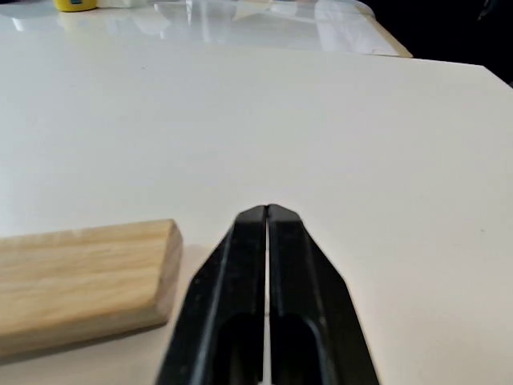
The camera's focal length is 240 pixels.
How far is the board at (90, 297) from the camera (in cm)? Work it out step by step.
Physical size ≈ 4.2 cm
Opposite edges: (83, 229), (95, 338)
Size in pixels = √((95 - 83)² + (338 - 229)²) = 110 px
Distance from the camera = focal length × physical size / size in pixels = 240 × 4.2 / 110 = 9.2 cm
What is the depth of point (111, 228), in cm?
10.2
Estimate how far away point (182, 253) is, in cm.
11.1
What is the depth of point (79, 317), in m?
0.080
